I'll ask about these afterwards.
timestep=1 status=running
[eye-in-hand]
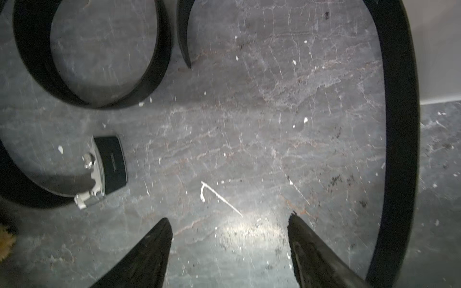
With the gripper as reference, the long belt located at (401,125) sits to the right.
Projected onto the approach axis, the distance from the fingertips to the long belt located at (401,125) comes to 11.3 centimeters.
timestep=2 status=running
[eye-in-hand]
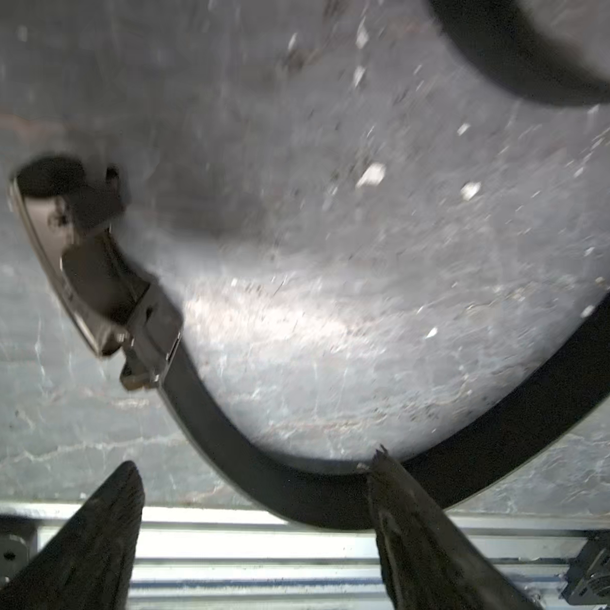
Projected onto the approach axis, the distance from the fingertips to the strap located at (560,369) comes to 9.9 centimeters.
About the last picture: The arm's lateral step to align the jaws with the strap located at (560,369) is 18.1 centimeters right.
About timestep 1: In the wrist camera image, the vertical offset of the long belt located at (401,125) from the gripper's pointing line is 1.6 centimeters up.
